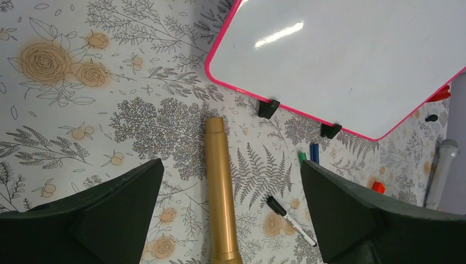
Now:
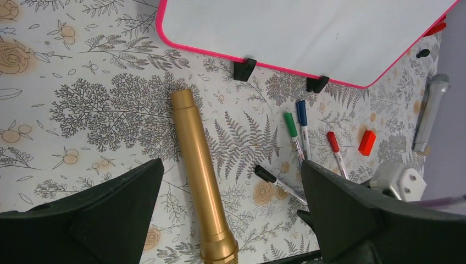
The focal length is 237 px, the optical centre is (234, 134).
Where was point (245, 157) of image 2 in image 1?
[260, 186]
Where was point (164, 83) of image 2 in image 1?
[200, 111]
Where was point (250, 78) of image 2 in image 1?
[272, 117]
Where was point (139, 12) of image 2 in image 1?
[191, 53]
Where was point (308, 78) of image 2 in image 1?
[323, 125]
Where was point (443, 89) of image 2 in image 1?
[453, 154]
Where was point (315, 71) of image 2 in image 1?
[329, 119]
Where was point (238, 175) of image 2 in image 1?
[252, 202]
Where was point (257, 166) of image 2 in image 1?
[270, 197]
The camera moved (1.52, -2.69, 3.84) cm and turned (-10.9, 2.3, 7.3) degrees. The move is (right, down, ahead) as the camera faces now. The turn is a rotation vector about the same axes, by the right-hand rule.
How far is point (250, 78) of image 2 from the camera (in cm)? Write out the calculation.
Match in image 1: (272, 117)
Lens distortion: small
With the camera's turn undone = (272, 117) rotated by (10.9, -2.3, -7.3) degrees = (258, 67)
Shift in y = 67 − 78 = -11 px
Pixels from centre = 67 − 134 = -67 px
Depth = (focal length × move down − pixels from centre × move ahead) ÷ shift = (237 × (-2.69) − (-67) × 3.84) ÷ (-11) = (-637.53 − (-257.28)) ÷ (-11) = -380.25 ÷ (-11) = 34.6 cm
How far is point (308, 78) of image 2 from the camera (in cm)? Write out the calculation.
Match in image 1: (323, 125)
Lens distortion: small
With the camera's turn undone = (323, 125) rotated by (10.9, -2.3, -7.3) degrees = (310, 69)
Shift in y = 69 − 78 = -9 px, too small to triangulate
Depth ≈ 39.9 cm
